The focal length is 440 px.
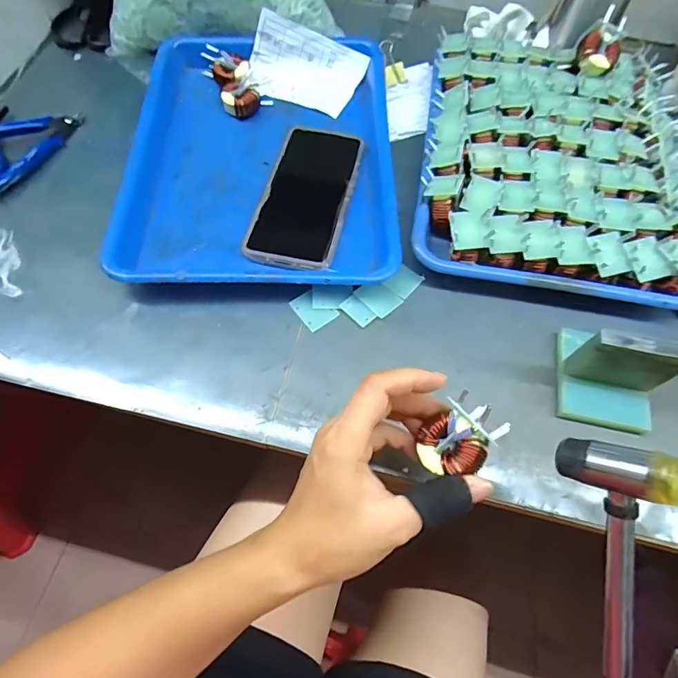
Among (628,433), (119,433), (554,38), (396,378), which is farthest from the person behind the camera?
(119,433)

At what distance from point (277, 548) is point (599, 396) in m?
0.260

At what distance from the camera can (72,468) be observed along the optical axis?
1109mm

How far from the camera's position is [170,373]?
35.3cm

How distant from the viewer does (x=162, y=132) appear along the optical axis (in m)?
0.453

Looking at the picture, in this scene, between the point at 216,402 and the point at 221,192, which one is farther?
the point at 221,192

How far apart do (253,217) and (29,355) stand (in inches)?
8.51

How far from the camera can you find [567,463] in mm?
239

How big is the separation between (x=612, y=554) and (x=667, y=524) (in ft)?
0.400

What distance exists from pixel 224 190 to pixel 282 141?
8.7 cm

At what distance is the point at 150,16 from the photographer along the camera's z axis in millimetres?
497

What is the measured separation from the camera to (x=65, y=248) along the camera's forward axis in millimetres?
399

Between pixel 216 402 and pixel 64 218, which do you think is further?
pixel 64 218

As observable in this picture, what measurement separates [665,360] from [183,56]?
56.6cm

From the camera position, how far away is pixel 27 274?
0.385 meters

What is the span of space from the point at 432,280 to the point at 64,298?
1.042 feet

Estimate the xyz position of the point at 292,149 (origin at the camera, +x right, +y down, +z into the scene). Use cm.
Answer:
(-4.8, -19.3, 45.0)

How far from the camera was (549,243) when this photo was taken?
1.176 ft

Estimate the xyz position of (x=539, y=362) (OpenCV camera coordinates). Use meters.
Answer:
(0.163, 0.019, 0.358)

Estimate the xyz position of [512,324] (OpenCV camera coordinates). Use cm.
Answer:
(14.6, -1.2, 37.2)

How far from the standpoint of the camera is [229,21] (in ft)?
1.651

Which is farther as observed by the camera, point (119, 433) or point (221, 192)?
point (119, 433)

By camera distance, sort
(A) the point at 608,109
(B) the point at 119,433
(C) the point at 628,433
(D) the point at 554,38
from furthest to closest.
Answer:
(B) the point at 119,433 > (D) the point at 554,38 > (A) the point at 608,109 > (C) the point at 628,433
